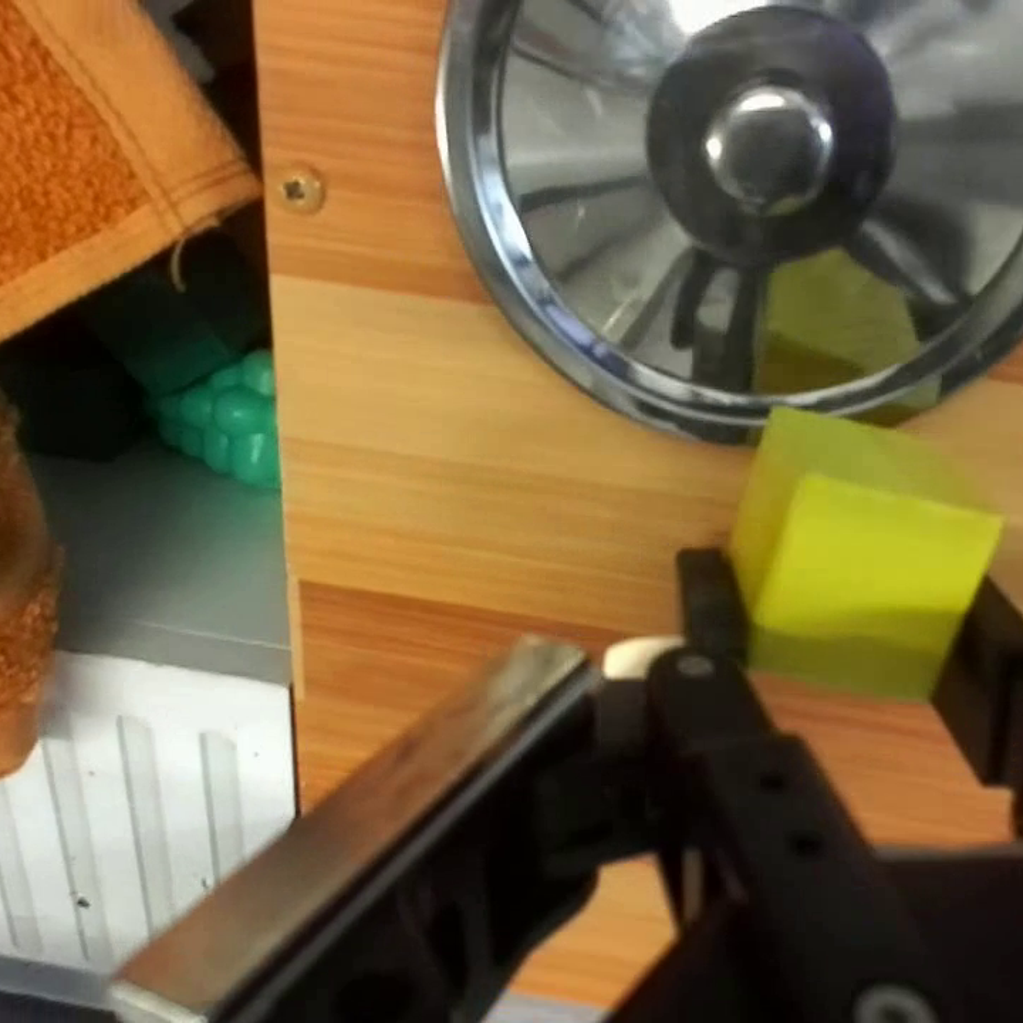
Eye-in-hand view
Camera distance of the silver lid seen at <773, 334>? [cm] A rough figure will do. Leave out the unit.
17
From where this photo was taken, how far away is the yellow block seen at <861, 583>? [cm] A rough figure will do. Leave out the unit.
15
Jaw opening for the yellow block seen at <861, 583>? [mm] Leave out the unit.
39
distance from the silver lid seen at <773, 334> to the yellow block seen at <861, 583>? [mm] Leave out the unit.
46
